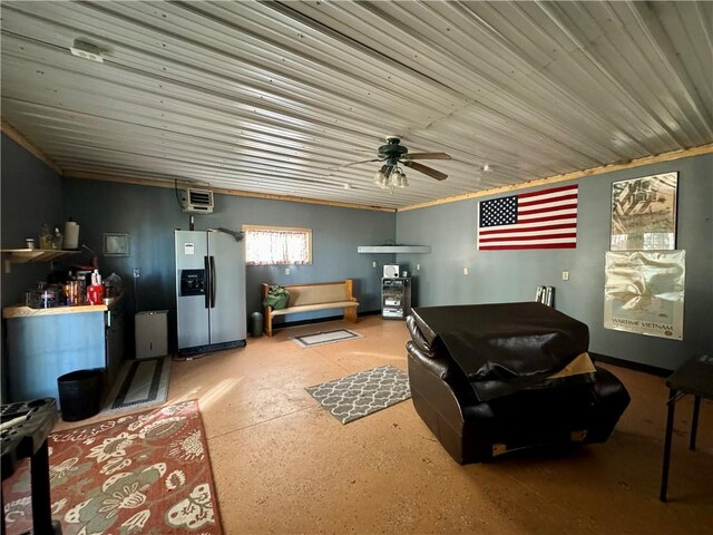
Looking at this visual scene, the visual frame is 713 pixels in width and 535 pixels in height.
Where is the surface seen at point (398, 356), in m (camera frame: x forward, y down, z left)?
(4.23, 1.29, -0.61)

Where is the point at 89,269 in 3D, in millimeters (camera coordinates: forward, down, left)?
(3691, 21, 3385)

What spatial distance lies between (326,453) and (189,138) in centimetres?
310

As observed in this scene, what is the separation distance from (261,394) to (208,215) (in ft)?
11.0

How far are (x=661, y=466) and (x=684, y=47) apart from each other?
2.67m

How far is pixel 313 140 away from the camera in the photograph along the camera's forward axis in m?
2.95

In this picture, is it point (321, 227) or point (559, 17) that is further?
point (321, 227)

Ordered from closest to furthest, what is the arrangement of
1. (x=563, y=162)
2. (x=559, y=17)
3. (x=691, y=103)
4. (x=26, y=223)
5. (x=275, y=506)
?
(x=559, y=17) < (x=275, y=506) < (x=691, y=103) < (x=26, y=223) < (x=563, y=162)

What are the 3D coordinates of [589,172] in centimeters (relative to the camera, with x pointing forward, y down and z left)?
(398, -130, -320)

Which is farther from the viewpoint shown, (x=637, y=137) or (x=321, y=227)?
(x=321, y=227)

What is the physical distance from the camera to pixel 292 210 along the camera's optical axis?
5.88 metres

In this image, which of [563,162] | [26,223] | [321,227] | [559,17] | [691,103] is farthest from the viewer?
[321,227]

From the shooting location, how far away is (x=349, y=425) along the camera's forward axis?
254cm

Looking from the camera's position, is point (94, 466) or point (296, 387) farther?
point (296, 387)

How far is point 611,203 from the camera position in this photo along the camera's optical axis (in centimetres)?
382

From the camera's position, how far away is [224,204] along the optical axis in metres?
5.16

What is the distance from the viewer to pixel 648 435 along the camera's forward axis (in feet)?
7.69

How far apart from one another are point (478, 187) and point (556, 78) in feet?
10.5

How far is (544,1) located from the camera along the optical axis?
1.37 meters

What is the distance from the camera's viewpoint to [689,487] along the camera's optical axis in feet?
5.98

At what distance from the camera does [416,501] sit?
1.75 meters

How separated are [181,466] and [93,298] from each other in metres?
2.01

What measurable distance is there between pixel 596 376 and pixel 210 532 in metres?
2.58
